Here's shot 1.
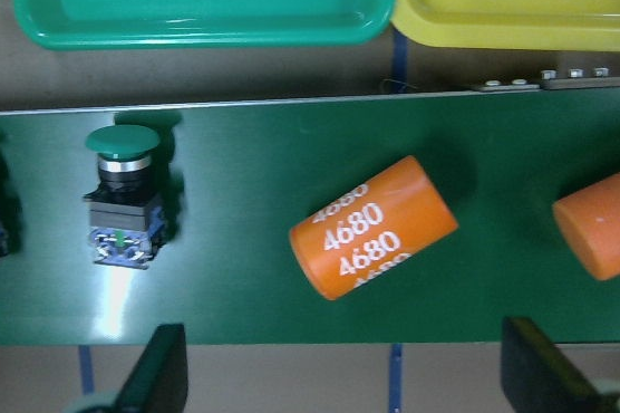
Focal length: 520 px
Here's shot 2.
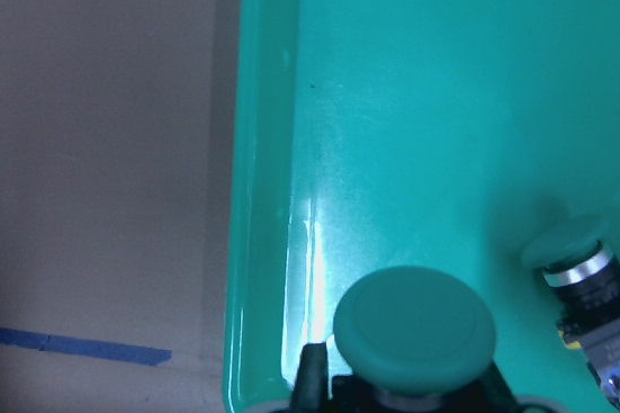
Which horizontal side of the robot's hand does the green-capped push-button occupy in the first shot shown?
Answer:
left
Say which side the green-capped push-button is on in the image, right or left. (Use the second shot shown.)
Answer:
right
